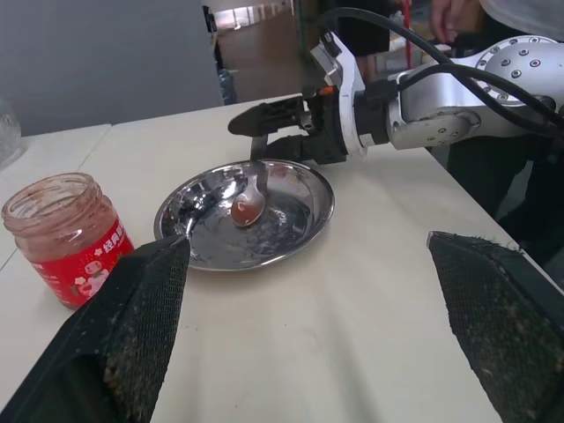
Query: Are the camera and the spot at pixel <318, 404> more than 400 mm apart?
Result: No
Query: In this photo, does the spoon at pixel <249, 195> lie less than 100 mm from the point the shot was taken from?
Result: No
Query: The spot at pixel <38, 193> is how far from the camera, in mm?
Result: Looking through the camera, the spot at pixel <38, 193> is about 211 mm away.
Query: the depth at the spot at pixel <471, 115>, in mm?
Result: The range from the camera to the spot at pixel <471, 115> is 250 mm.
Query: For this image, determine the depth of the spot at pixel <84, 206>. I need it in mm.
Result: The distance from the camera to the spot at pixel <84, 206> comes out to 203 mm.
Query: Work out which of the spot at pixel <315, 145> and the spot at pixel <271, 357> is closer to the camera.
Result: Of the spot at pixel <315, 145> and the spot at pixel <271, 357>, the shallower in depth is the spot at pixel <271, 357>.
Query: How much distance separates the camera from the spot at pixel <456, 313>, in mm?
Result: The spot at pixel <456, 313> is at a depth of 86 mm.
